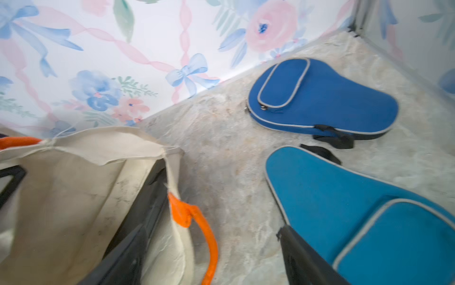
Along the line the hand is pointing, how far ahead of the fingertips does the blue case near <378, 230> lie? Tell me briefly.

Roughly 4.1 inches ahead of the tips.

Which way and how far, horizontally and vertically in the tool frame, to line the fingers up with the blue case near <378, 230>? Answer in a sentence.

It's 9.9 inches to the right and 5.4 inches down.

